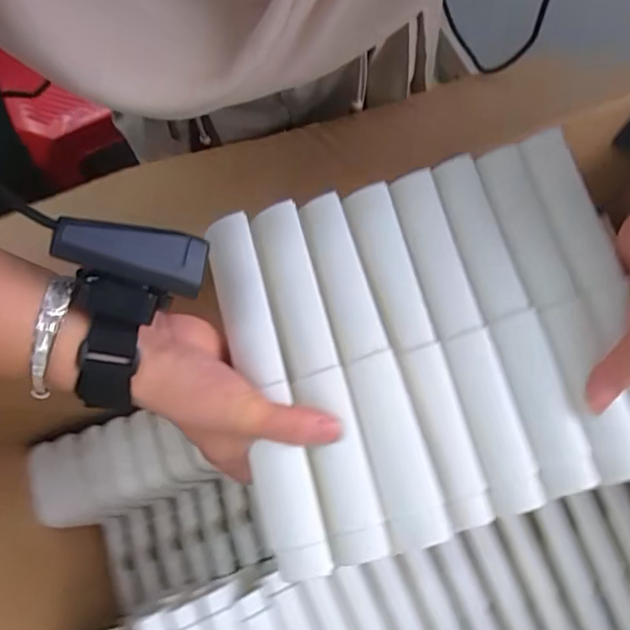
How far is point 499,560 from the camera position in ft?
1.60

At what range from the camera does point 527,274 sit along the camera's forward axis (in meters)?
0.32

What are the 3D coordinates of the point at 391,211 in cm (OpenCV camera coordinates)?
(4.6, -6.3, 32.9)

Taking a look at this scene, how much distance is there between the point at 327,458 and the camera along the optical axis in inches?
11.46

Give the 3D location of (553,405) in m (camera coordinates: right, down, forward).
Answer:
(0.132, 0.050, 0.301)

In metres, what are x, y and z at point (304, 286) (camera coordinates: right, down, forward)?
(-0.006, -0.017, 0.316)

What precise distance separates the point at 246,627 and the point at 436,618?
0.17 metres

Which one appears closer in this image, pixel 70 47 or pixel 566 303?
pixel 70 47

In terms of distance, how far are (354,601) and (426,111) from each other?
486 mm

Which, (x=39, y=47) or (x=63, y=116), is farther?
(x=63, y=116)

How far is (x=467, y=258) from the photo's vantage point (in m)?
0.33

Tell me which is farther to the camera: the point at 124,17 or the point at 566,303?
the point at 566,303

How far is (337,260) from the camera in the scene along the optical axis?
12.63 inches

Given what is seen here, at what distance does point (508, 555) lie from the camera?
487mm

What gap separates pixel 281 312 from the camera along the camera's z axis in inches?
12.46

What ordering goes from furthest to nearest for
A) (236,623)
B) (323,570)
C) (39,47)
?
1. (236,623)
2. (323,570)
3. (39,47)

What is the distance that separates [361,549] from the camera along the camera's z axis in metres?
0.29

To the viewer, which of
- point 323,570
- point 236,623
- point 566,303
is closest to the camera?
point 323,570

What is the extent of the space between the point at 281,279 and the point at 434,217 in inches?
3.94

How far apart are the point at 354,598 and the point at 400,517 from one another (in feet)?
0.82

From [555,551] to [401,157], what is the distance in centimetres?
41.0

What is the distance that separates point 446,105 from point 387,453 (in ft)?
1.38

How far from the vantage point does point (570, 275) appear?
32.0 centimetres
